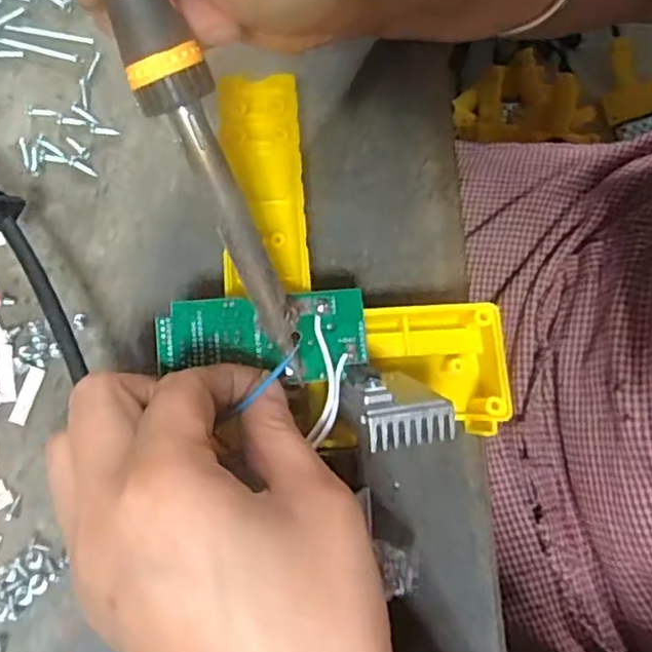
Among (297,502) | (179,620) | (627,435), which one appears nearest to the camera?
(179,620)

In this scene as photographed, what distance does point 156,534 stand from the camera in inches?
5.89

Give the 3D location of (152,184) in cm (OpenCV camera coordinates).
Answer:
(-7.7, -6.3, 26.5)

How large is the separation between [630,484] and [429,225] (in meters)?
0.20

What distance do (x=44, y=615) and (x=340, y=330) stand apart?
0.503 ft

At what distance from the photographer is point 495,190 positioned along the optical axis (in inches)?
19.42

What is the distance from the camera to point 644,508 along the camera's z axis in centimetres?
38.3

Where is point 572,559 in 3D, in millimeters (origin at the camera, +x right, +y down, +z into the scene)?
(147, 139, 421)

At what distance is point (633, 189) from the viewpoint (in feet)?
1.43

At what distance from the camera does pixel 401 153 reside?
28.5 cm

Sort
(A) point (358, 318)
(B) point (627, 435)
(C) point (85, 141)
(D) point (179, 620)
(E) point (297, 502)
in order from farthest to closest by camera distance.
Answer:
1. (B) point (627, 435)
2. (C) point (85, 141)
3. (A) point (358, 318)
4. (E) point (297, 502)
5. (D) point (179, 620)

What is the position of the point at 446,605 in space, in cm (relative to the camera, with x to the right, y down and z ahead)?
(4.3, 10.3, 25.6)

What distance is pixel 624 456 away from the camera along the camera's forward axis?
0.38 meters

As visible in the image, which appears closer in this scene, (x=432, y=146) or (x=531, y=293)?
(x=432, y=146)

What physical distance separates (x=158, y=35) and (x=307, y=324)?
0.371ft

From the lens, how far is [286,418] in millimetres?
203

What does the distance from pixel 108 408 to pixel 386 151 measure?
0.567 feet

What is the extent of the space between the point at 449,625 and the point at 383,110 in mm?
214

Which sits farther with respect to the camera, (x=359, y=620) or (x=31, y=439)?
(x=31, y=439)

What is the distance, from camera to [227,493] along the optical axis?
0.524ft

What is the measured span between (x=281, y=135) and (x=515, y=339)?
0.26 meters

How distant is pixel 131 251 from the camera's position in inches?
10.39

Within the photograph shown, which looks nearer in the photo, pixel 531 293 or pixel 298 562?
pixel 298 562
